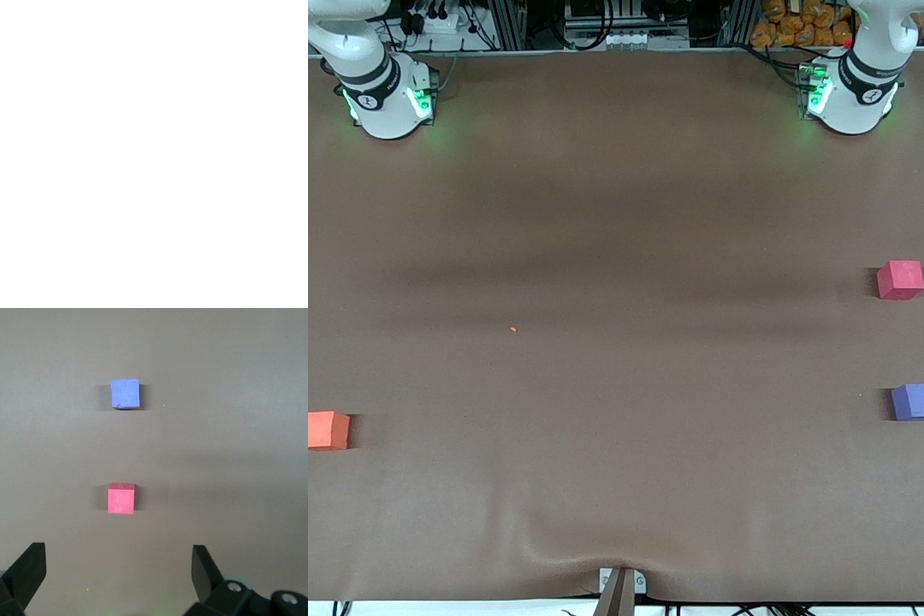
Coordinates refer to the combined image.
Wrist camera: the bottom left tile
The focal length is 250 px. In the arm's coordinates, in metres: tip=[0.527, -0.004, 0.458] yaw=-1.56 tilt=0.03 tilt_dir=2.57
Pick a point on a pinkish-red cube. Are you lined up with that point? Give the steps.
Pinkish-red cube: pixel (120, 498)
Spot straight below the gripper: (134, 468)
Error right in the image ≈ -0.031 m
Error up in the image ≈ -0.064 m
Image right, in the arm's axes = (cos(yaw), sin(yaw)) = (cos(-1.56), sin(-1.56)) = (0.011, -1.000)
Image up, in the arm's axes = (-sin(yaw), cos(yaw)) = (1.000, 0.011)
Move = error right · image right + error up · image up = -0.031 · (0.011, -1.000) + (-0.064) · (1.000, 0.011) = (-0.064, 0.030) m
New position = tip + move = (0.527, -0.004) + (-0.064, 0.030) = (0.463, 0.026) m
Length of the move = √((-0.064)² + 0.030²) = 0.071 m
Lined up (within 0.02 m)? 0.071 ≥ 0.02, so no
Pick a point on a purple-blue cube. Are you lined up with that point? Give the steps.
Purple-blue cube: pixel (125, 393)
Spot straight below the gripper: (134, 468)
Error right in the image ≈ -0.015 m
Error up in the image ≈ 0.172 m
Image right, in the arm's axes = (cos(yaw), sin(yaw)) = (cos(-1.56), sin(-1.56)) = (0.011, -1.000)
Image up, in the arm's axes = (-sin(yaw), cos(yaw)) = (1.000, 0.011)
Move = error right · image right + error up · image up = -0.015 · (0.011, -1.000) + 0.172 · (1.000, 0.011) = (0.172, 0.017) m
New position = tip + move = (0.527, -0.004) + (0.172, 0.017) = (0.699, 0.013) m
Length of the move = √(0.172² + 0.017²) = 0.173 m
Lined up (within 0.02 m)? 0.173 ≥ 0.02, so no
